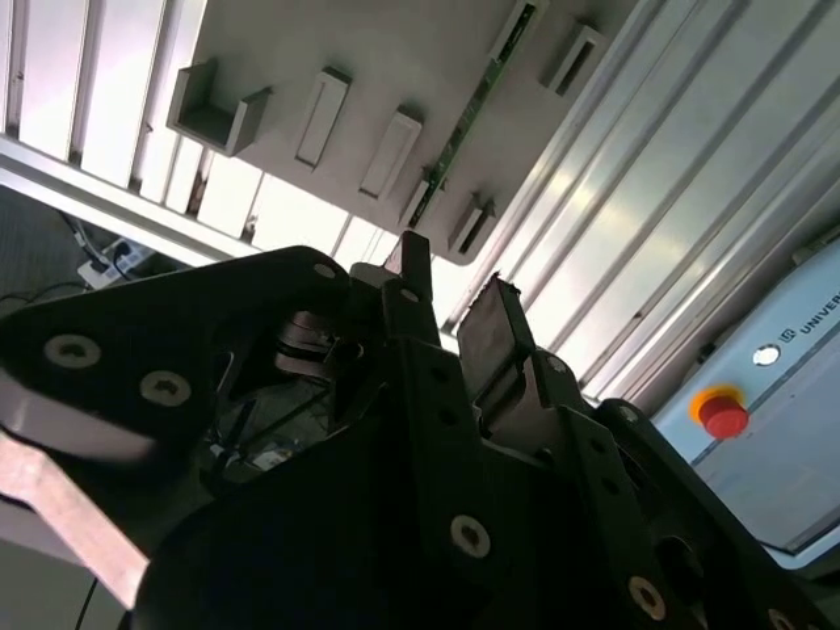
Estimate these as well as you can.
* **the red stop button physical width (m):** 0.030
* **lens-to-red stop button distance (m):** 0.350
